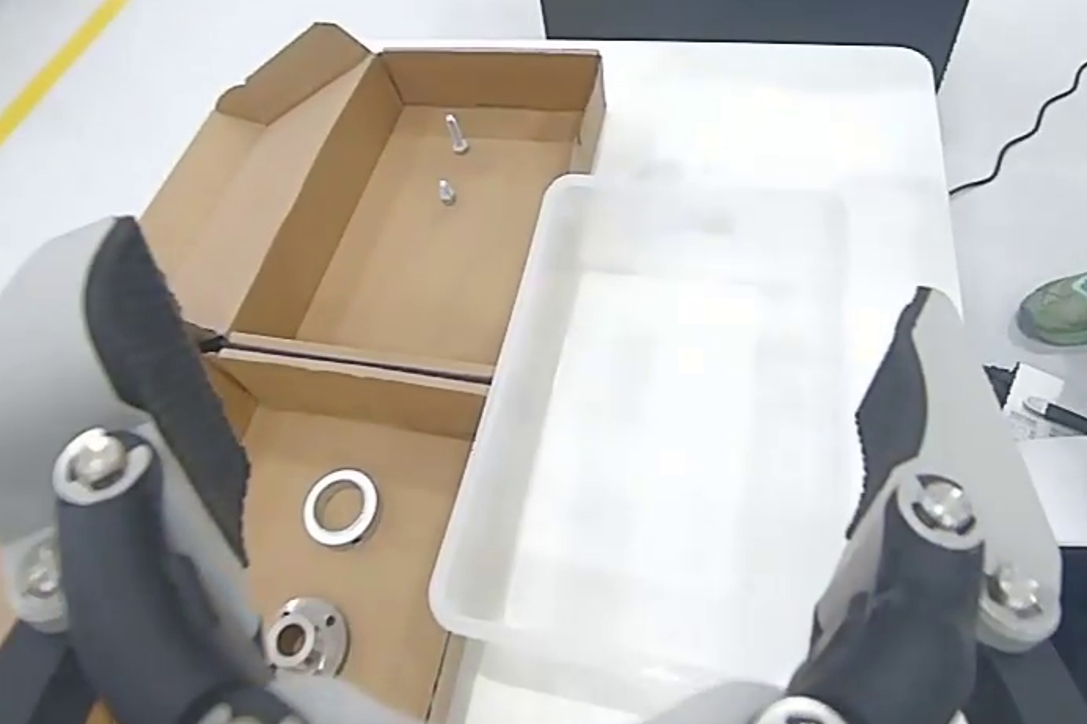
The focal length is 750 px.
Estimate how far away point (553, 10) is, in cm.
145.4
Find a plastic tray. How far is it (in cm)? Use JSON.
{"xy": [654, 504], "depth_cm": 47.1}
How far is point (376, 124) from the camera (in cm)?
70.6
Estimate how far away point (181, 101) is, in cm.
198.6
